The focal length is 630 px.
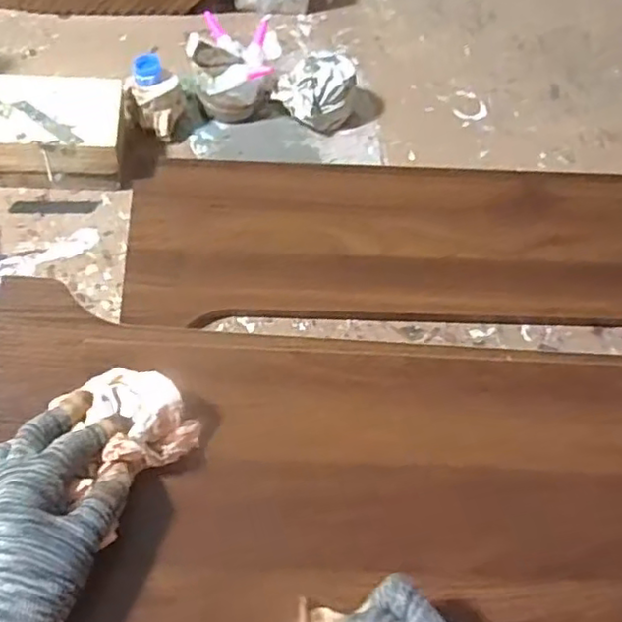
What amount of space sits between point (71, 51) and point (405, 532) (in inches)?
29.76

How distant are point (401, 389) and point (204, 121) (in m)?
0.482

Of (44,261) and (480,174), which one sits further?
(480,174)

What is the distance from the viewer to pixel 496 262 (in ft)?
2.549

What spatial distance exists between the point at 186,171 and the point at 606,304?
0.520 m

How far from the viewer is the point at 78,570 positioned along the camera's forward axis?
1.131ft

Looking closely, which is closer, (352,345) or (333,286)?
(352,345)

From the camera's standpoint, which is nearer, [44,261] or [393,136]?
[44,261]

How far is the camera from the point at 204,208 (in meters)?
0.694

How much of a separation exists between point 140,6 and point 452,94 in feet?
1.514

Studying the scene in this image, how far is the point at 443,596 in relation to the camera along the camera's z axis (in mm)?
430

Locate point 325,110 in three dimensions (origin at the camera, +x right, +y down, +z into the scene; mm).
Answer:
(10, -252, 810)

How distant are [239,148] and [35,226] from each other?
10.71 inches

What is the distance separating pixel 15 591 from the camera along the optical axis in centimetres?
32.4

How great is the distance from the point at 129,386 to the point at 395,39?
0.731m

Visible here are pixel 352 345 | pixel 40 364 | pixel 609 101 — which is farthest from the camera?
pixel 609 101

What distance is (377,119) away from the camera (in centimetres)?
87.8

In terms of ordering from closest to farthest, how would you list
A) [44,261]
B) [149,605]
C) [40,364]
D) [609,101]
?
[149,605] < [40,364] < [44,261] < [609,101]

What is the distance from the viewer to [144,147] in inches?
29.84

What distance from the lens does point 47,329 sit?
50.0 centimetres

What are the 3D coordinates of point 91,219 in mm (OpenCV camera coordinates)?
(-260, -107, 705)

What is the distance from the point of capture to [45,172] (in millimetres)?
691

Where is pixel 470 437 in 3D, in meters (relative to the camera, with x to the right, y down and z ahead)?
(0.120, 0.100, 0.514)
